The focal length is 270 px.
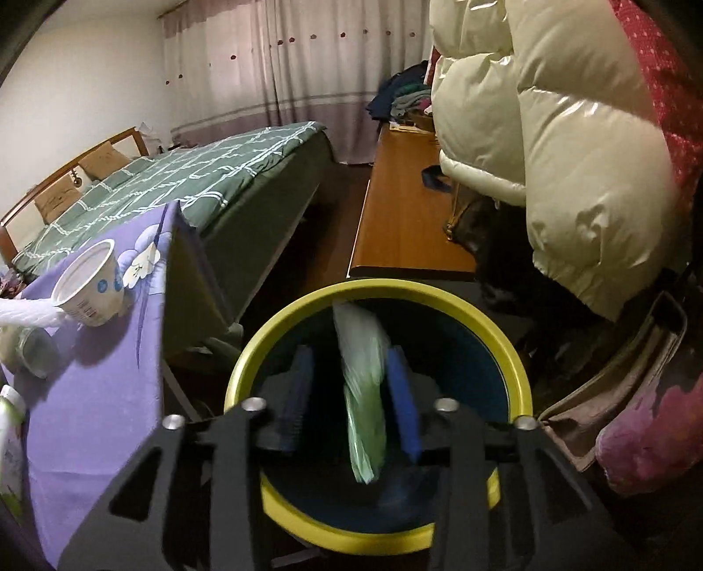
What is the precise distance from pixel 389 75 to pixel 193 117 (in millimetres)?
2268

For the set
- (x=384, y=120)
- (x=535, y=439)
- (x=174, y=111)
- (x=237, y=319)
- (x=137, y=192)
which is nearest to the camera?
(x=535, y=439)

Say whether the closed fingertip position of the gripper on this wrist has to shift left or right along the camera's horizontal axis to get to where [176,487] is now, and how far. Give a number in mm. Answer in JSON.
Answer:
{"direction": "left", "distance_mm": 43}

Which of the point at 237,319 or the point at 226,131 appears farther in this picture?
the point at 226,131

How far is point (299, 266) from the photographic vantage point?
59.19 inches

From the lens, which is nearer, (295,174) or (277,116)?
(295,174)

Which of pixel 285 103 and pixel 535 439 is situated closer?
pixel 535 439

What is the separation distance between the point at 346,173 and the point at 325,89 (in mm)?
933

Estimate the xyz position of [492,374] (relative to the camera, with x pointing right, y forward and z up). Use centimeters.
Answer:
(12.7, 20.6, -7.7)

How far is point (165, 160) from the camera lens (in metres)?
1.775

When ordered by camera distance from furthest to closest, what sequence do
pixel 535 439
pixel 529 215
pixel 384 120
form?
1. pixel 384 120
2. pixel 529 215
3. pixel 535 439

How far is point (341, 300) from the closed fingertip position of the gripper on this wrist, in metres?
0.137

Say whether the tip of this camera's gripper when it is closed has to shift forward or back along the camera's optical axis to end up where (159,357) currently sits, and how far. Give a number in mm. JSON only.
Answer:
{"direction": "forward", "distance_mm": 22}

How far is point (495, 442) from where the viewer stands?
6.1 centimetres

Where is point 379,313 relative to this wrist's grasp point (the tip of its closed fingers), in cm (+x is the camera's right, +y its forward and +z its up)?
(3.0, 14.5, 1.0)

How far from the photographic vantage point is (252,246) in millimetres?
967

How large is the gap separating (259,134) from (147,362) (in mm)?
1992

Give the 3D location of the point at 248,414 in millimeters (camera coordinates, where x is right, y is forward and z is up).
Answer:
(-30, 71, -39)

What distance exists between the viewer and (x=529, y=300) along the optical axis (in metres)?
0.258

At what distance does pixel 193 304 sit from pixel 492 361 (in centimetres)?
51.5

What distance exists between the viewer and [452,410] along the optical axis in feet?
0.237

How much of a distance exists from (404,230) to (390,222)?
0.050 meters

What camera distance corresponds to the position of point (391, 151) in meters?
1.070

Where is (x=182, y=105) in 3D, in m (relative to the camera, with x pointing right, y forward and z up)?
(-1.988, 2.219, 2.186)

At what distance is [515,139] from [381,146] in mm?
1124

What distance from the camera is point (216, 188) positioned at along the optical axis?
0.843 meters

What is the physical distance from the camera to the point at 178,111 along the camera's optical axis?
226.3 centimetres
